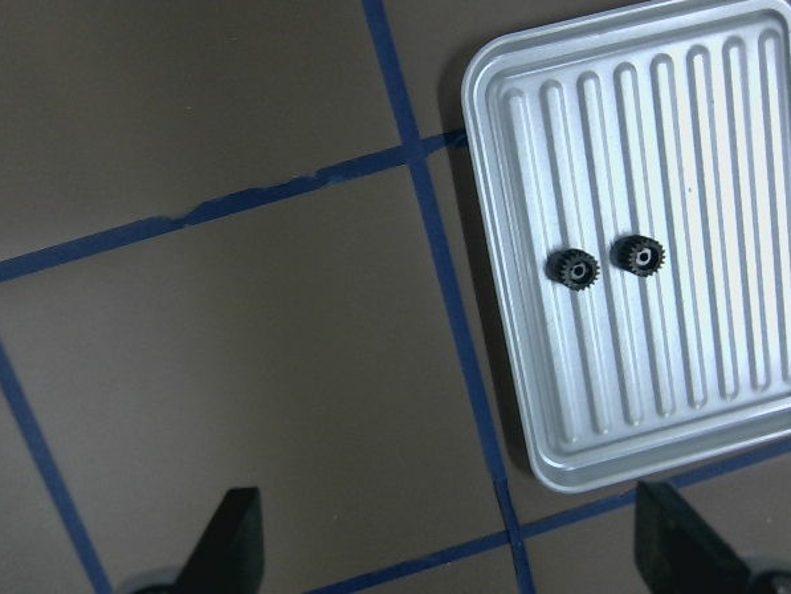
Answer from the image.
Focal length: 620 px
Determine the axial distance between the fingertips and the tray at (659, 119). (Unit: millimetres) roughly 182 mm
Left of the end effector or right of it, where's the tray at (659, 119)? right
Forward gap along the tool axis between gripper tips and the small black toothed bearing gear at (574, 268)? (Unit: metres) roughly 0.178 m
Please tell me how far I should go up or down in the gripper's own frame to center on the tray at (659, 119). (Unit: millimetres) 121 mm up
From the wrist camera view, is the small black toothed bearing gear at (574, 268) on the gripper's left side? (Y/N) N
